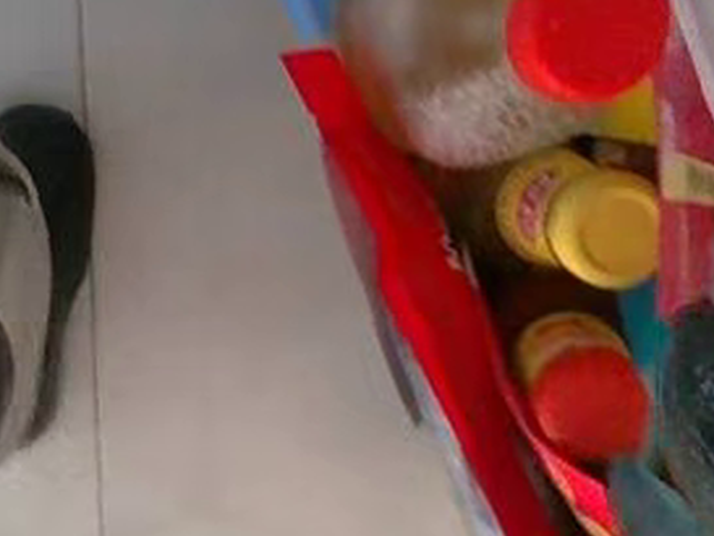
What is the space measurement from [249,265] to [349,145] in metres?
0.278

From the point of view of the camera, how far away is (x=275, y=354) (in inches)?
25.42

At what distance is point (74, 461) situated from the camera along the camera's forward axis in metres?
0.645

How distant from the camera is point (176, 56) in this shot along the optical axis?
0.596 meters

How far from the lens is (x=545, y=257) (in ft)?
1.184

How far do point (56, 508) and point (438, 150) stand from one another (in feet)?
1.376

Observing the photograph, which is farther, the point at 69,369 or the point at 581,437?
the point at 69,369

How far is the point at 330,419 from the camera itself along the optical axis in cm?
65.9

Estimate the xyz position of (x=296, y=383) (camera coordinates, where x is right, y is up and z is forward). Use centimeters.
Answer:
(-3.8, -7.1, 65.2)

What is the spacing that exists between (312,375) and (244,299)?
6.4 cm

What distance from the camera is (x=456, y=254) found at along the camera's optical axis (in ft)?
1.224

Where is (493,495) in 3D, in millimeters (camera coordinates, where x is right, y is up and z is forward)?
(47, -80, 376)

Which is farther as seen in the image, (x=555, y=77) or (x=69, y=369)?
(x=69, y=369)

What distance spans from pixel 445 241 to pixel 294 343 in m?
0.292

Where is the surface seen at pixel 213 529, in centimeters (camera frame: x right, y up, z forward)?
(-9.2, -16.7, 66.6)

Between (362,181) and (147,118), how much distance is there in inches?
10.86

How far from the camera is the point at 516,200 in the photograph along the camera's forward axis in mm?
352

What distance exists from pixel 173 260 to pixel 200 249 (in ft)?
0.056

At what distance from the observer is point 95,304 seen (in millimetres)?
625

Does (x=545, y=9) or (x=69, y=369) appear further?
(x=69, y=369)

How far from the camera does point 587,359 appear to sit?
1.143 ft
